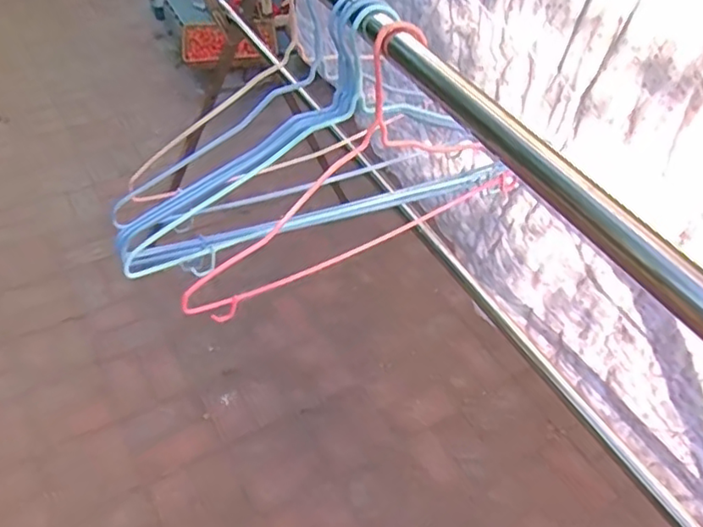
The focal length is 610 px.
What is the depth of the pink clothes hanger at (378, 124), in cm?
52.0
